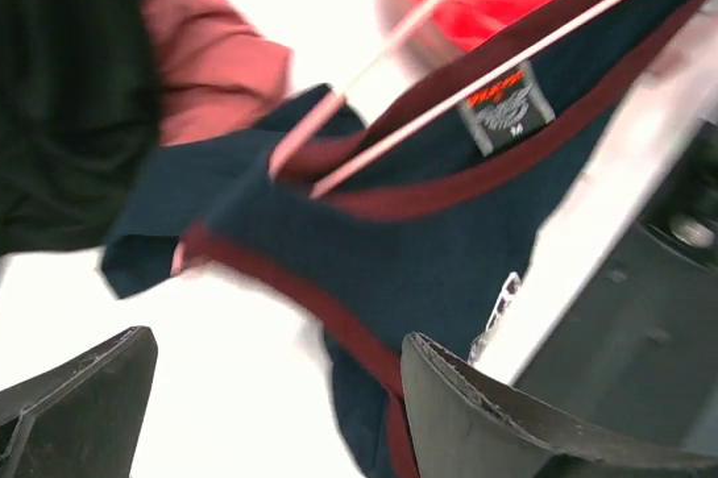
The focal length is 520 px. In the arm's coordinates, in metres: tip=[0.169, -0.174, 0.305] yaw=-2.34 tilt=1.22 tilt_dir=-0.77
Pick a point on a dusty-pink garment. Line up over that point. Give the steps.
Dusty-pink garment: at (224, 74)
Where the gripper would land: (290, 422)
Gap right in the picture ≈ -0.064 m
Gap up in the picture ≈ 0.293 m
Picture right, in the arm's axes = (cos(yaw), sin(yaw)) = (cos(-2.34), sin(-2.34)) = (-0.696, -0.718)
Picture up, in the arm's axes = (-sin(yaw), cos(yaw)) = (0.718, -0.696)
Move = gap right × picture right + gap up × picture up = -0.064 × (-0.696, -0.718) + 0.293 × (0.718, -0.696) = (0.255, -0.158) m
Target = tip + move = (0.169, -0.174) + (0.255, -0.158) = (0.424, -0.332) m
Distance to move = √(0.255² + (-0.158)²) = 0.300 m
Lined up before the move (within 0.02 m)? 0.300 ≥ 0.02, so no
